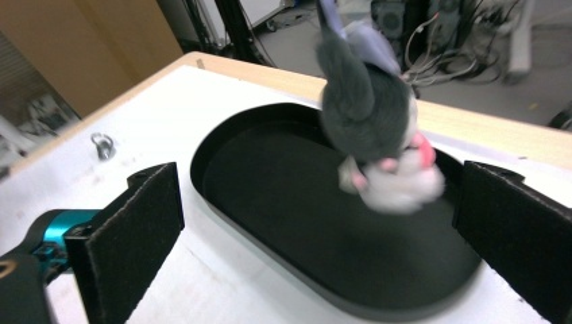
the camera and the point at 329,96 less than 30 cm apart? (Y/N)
Y
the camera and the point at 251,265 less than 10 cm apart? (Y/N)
N
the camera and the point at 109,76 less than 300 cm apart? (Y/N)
Y
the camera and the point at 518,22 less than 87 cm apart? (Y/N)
N
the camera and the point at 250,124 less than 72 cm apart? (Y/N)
Y
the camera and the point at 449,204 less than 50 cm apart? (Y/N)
Y
